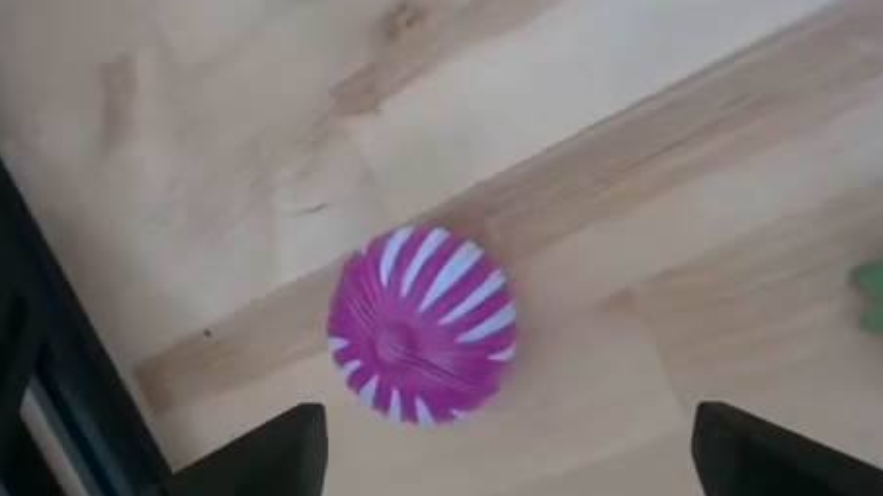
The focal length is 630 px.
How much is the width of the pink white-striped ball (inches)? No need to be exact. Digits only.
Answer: 2
